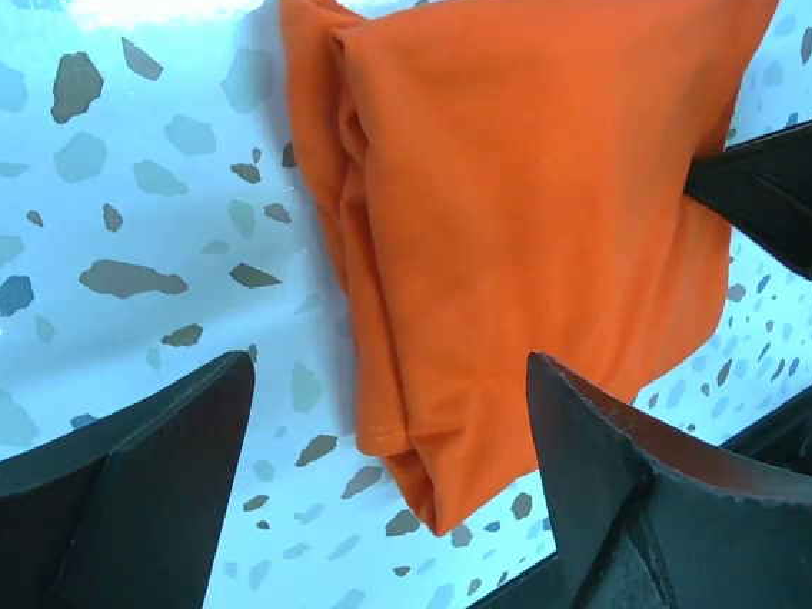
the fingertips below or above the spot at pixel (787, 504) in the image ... above
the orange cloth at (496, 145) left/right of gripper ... right
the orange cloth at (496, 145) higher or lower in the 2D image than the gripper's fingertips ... higher
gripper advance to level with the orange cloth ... 8 centimetres
